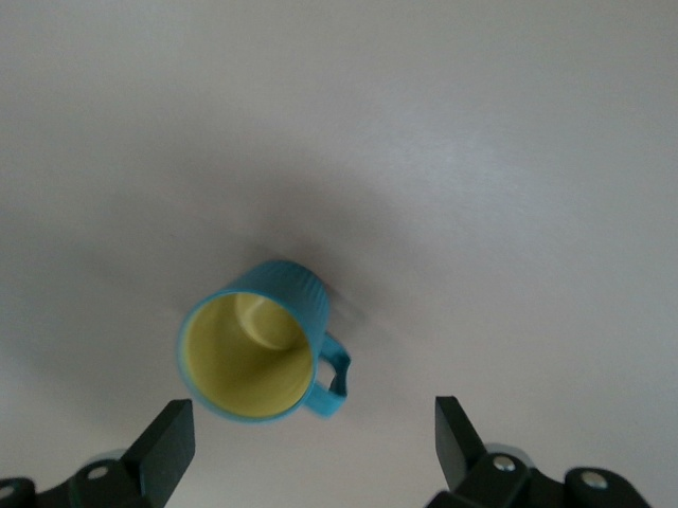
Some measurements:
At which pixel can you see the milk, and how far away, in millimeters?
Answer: I'd need a view that shows the milk, and this one doesn't.
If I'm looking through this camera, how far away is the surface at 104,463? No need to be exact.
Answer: It's about 108 millimeters away.
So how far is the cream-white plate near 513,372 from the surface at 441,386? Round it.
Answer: I don't see a cream-white plate.
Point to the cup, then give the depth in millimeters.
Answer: 254,343, 320 millimeters
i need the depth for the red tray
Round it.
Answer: The camera can't see the red tray from here.
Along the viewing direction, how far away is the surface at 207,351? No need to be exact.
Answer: I'd say 275 millimeters.
